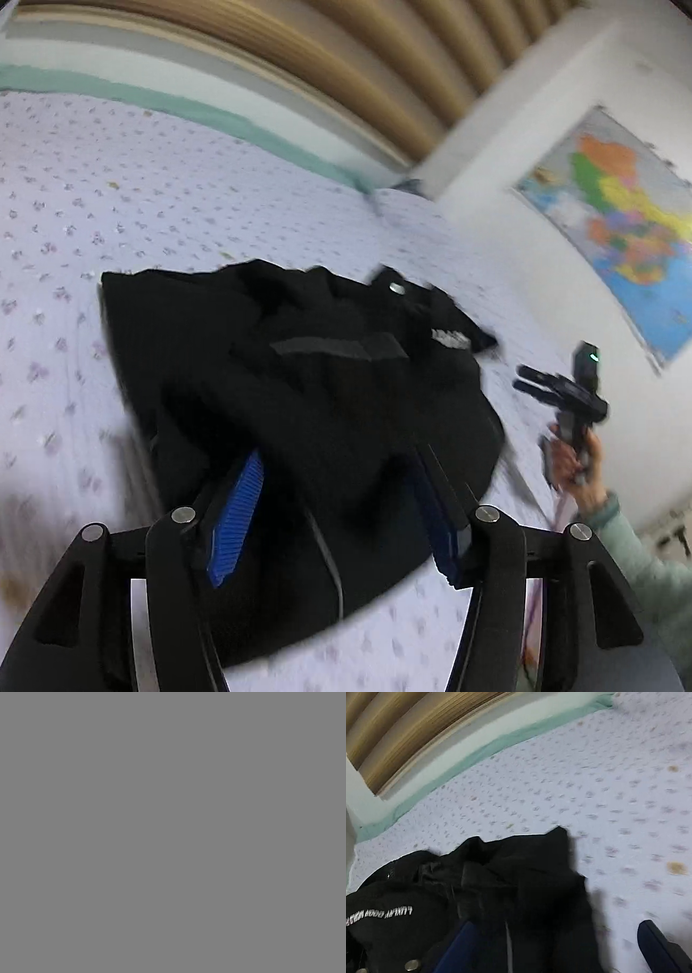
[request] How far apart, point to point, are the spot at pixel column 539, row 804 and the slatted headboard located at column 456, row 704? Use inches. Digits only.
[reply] 23.9
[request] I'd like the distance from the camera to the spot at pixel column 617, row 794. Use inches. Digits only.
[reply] 12.5
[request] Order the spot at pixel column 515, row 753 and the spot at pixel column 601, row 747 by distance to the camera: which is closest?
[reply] spot at pixel column 601, row 747
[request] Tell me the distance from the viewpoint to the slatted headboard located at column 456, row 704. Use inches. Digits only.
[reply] 27.3
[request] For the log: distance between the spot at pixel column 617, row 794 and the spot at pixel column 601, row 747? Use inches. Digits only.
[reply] 7.7
